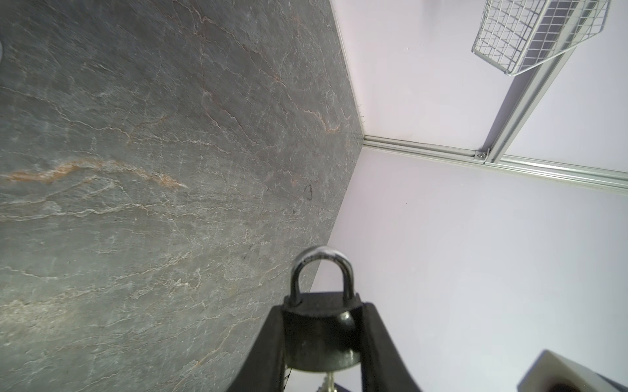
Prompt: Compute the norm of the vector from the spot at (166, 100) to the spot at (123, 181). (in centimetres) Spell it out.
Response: eight centimetres

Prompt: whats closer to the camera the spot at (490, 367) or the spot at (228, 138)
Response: the spot at (228, 138)

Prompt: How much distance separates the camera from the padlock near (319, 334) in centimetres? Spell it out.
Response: eight centimetres

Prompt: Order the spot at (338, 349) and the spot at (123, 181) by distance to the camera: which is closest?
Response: the spot at (338, 349)

